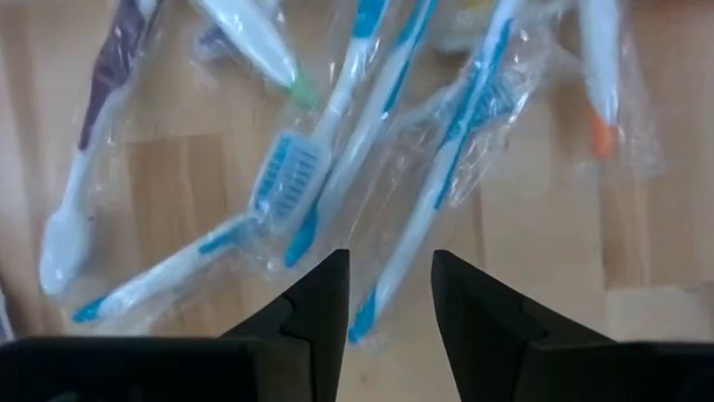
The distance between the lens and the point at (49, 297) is 5.6 inches.
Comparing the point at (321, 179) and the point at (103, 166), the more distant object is the point at (103, 166).
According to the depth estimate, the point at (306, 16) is 5.1 inches from the camera.
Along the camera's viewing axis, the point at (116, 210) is 5.5 inches out.
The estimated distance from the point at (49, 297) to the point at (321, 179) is 4.9 inches.
